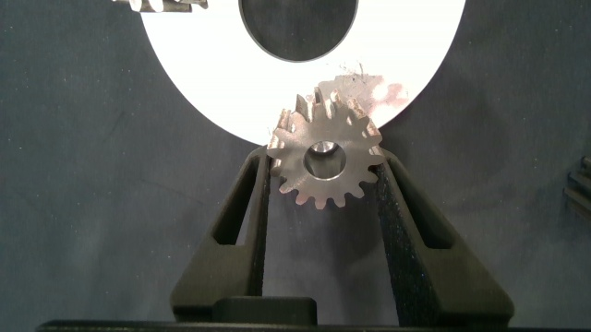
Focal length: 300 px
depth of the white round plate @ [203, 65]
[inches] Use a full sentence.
From the viewpoint of this photo, the white round plate @ [203, 65] is 5.5 inches away.
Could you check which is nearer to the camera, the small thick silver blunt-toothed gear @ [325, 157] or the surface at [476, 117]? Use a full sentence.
Looking at the small thick silver blunt-toothed gear @ [325, 157] and the surface at [476, 117], what sits nearer the lens is the small thick silver blunt-toothed gear @ [325, 157].
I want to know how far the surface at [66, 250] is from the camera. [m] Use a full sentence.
From where the picture was taken, the surface at [66, 250] is about 0.202 metres away.
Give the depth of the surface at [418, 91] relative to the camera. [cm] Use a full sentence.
Relative to the camera, the surface at [418, 91] sits at a depth of 13.9 centimetres.
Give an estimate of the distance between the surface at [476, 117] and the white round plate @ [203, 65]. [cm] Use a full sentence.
The Euclidean distance from the surface at [476, 117] to the white round plate @ [203, 65] measures 13.9 centimetres.
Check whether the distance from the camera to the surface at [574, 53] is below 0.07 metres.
Nope.
